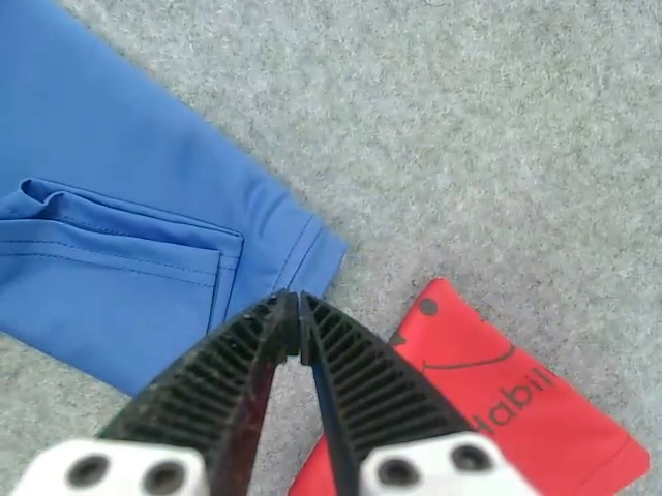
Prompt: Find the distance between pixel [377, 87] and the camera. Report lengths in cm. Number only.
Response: 24.0

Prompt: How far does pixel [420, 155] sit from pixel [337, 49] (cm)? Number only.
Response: 6.9

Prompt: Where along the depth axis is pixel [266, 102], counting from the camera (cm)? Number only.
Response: 23.1

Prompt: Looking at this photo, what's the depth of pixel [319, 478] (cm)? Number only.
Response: 24.0

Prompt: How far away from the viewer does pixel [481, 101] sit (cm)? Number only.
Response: 25.3

